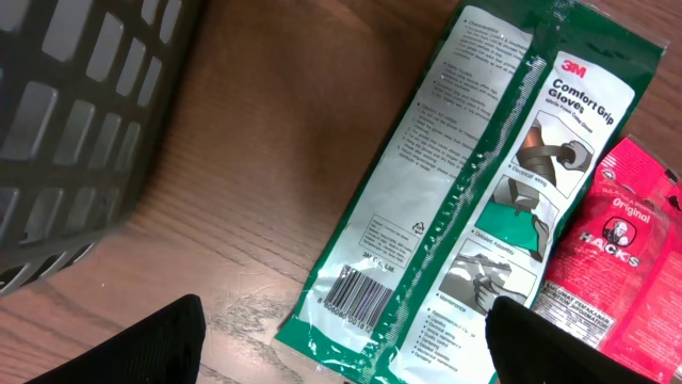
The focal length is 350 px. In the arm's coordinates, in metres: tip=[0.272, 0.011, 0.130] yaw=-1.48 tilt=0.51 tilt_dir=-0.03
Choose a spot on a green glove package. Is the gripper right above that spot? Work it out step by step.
Green glove package: pixel (538, 75)
Spot straight below the gripper: (325, 257)
Gap right in the picture ≈ 0.136 m
Gap up in the picture ≈ 0.119 m
Picture right, in the arm's axes = (cos(yaw), sin(yaw)) = (cos(-1.48), sin(-1.48)) = (0.091, -0.996)
Picture up, in the arm's axes = (-sin(yaw), cos(yaw)) = (0.996, 0.091)
Move = gap right × picture right + gap up × picture up = 0.136 × (0.091, -0.996) + 0.119 × (0.996, 0.091) = (0.131, -0.125) m
Goal = tip + move = (0.272, 0.011) + (0.131, -0.125) = (0.403, -0.114) m
Distance to move = √(0.131² + (-0.125)²) = 0.181 m
Lined up (within 0.02 m)? 0.181 ≥ 0.02, so no
